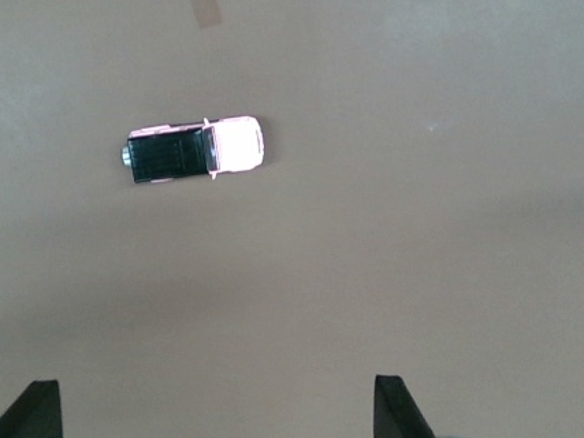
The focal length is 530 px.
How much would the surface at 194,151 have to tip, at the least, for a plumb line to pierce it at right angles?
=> 2 deg
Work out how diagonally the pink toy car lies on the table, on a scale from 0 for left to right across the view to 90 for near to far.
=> 5 deg
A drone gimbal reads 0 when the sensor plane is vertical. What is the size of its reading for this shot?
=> 76 deg
